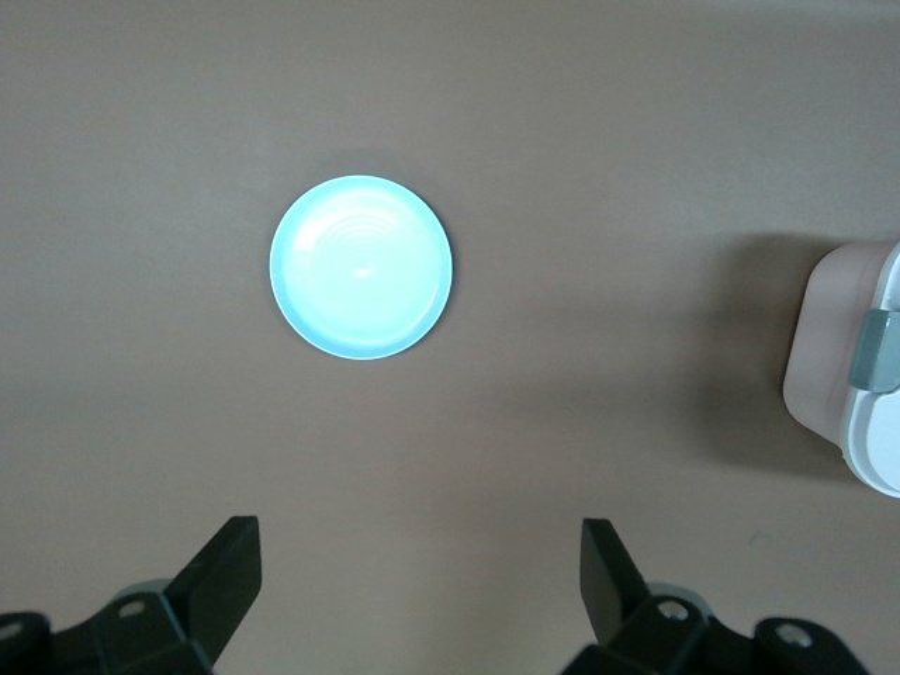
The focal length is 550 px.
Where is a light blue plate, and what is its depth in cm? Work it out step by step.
Pixel: (360, 260)
Endpoints: (361, 176), (361, 359)
Apparent size = 359 − 176 = 183 px
Real size ≈ 18.6 cm
Depth = focal length × real size ÷ apparent size = 550 × 18.6 ÷ 183 = 55.9 cm
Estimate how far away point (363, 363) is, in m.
0.587
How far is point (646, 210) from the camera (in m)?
0.560
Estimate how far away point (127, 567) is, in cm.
62.6
